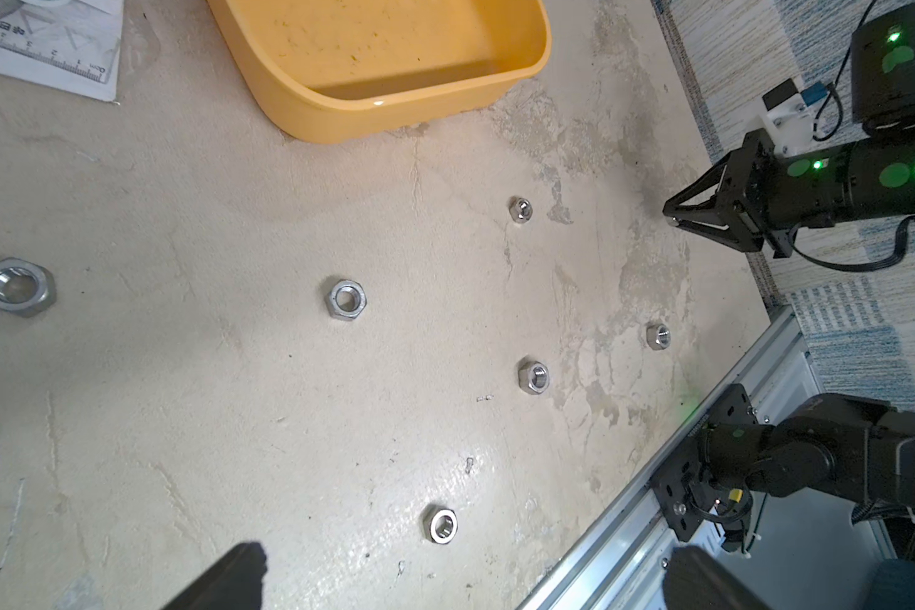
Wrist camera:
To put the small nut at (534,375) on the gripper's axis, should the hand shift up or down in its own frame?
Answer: down
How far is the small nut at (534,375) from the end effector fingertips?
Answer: ~26.9 centimeters
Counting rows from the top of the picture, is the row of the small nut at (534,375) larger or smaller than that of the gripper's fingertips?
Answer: smaller
